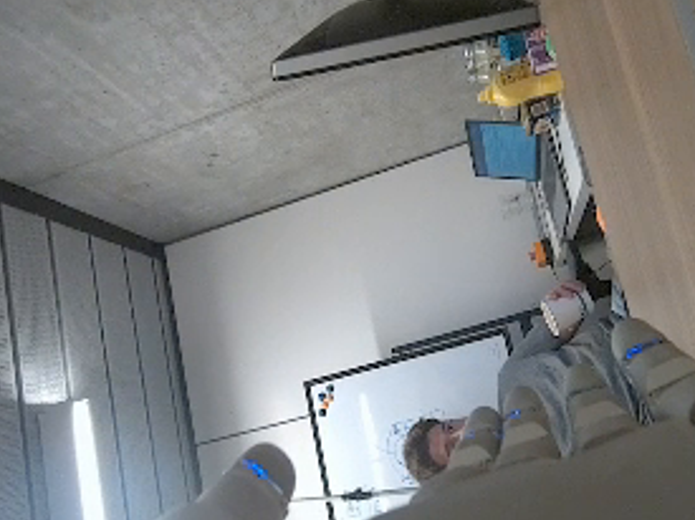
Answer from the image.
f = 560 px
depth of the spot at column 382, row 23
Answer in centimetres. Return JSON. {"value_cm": 84.2}
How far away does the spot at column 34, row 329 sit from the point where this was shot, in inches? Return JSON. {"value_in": 72.9}
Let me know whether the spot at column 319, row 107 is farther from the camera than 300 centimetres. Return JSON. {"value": false}
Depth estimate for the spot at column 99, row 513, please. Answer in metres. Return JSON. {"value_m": 1.706}
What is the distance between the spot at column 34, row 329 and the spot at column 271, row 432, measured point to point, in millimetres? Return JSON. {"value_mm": 969}
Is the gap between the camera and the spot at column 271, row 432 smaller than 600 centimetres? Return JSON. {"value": true}
